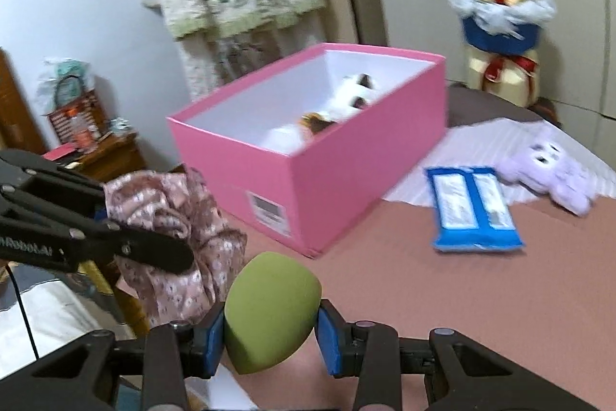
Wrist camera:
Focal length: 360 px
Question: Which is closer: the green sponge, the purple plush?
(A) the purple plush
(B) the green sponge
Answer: (B) the green sponge

